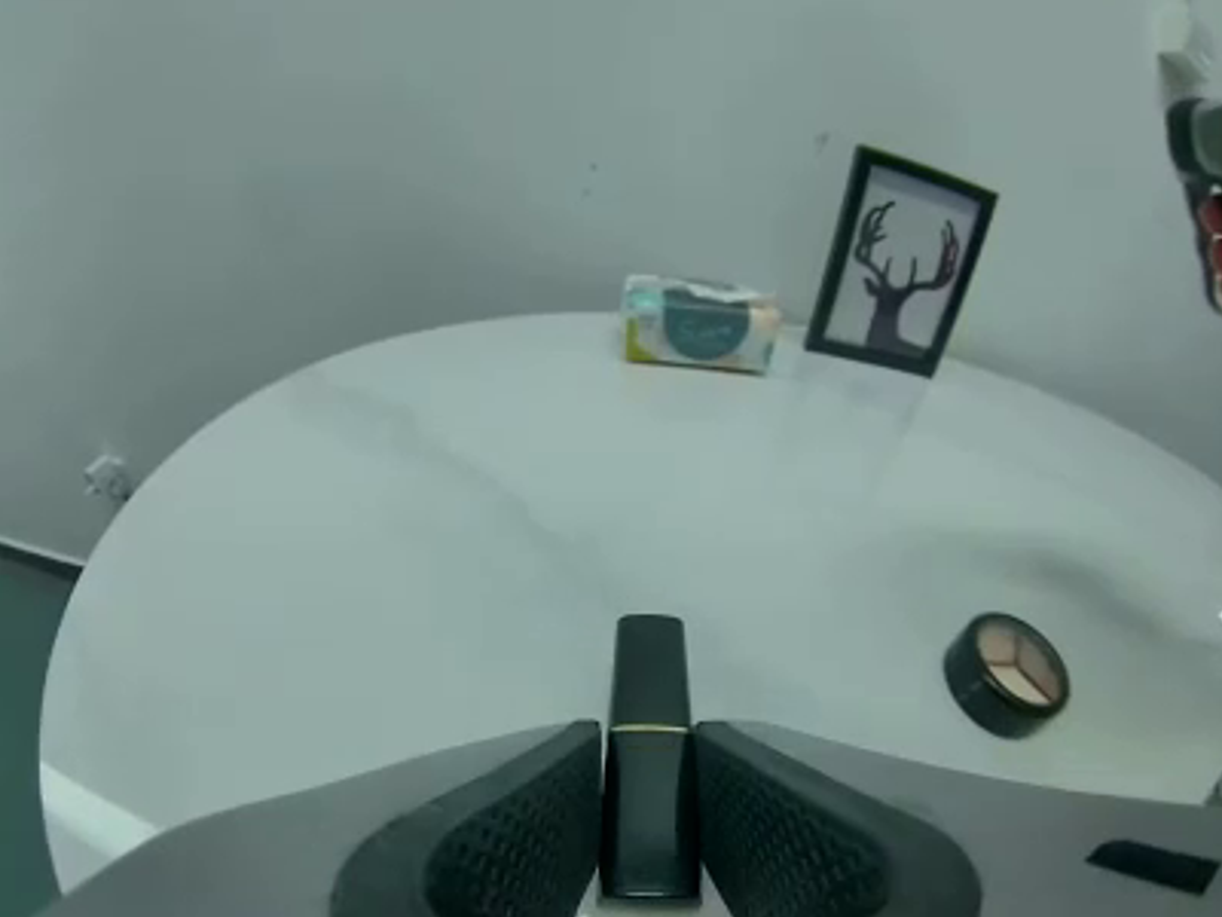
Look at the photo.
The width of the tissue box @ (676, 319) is 0.064 m.
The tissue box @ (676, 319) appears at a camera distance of 0.336 m.
